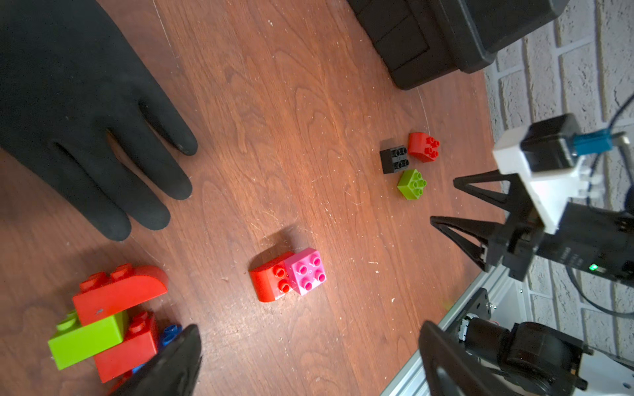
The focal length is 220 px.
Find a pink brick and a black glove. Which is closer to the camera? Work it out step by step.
Pink brick: pixel (304, 266), depth ≈ 21.4 cm
Black glove: pixel (80, 88), depth ≈ 14.5 cm
Depths: 14.5 < 21.4
Closer to the camera: black glove
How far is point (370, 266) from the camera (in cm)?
31.5
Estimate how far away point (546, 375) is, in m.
0.310
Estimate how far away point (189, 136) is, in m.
0.182
